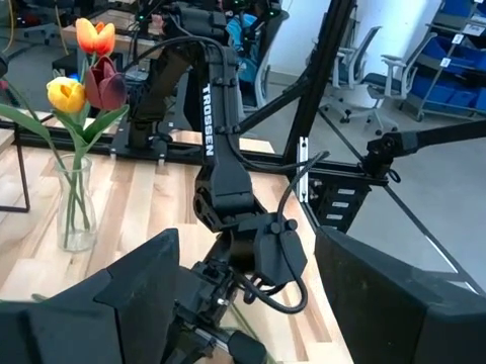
Prompt: What's the left-right, up-down, front-back correction to get the jaws on the leaf at x=3, y=110 in inches? Return JSON. Positive means right and down and forward.
Response: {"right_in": -9.2, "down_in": -0.5, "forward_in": 9.5}

Prompt: Does reaching the orange tulip at x=95, y=36 mean moving the hand left or right? Return JSON.
Response: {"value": "left"}

Prompt: Give the vertical distance between the gripper's pointing direction and the orange tulip at x=95, y=36 in the hand-mounted camera view. Answer in inches. Return JSON. Use signs: + is down.
Response: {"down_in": -3.6}

